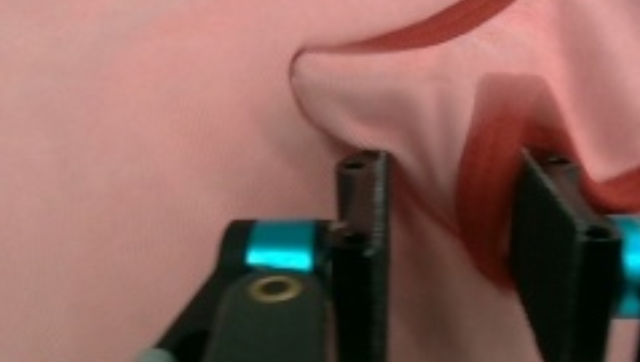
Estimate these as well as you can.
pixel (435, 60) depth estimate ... 12.1 centimeters
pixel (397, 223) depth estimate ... 10.3 centimeters
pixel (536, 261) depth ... 8.5 centimeters
